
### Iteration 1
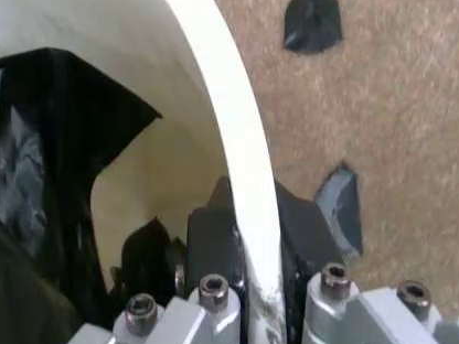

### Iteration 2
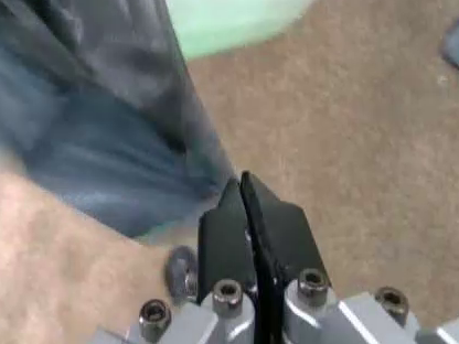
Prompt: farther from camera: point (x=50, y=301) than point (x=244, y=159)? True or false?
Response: True.

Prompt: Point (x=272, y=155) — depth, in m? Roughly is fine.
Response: The camera sees point (x=272, y=155) at a depth of 0.50 metres.

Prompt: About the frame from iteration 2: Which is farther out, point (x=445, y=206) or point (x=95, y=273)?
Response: In terms of distance to the camera, between point (x=445, y=206) and point (x=95, y=273) the larger belongs to point (x=95, y=273).

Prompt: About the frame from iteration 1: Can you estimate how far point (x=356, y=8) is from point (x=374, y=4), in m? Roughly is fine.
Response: Straight-line distance, point (x=374, y=4) to point (x=356, y=8): 0.02 metres.

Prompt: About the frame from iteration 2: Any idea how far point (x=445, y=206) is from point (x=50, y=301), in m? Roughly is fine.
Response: Point (x=50, y=301) lies at a distance from point (x=445, y=206) of about 0.62 metres.

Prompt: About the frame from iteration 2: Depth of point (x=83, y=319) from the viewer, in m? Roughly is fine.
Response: Looking through the camera, point (x=83, y=319) is about 0.58 metres away.

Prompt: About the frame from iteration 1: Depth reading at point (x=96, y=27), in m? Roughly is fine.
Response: The camera sees point (x=96, y=27) at a depth of 0.17 metres.

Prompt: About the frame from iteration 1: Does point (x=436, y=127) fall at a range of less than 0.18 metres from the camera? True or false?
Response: False.

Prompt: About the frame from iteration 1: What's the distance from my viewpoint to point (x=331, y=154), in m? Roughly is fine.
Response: The estimated depth of point (x=331, y=154) from the camera is 0.37 metres.

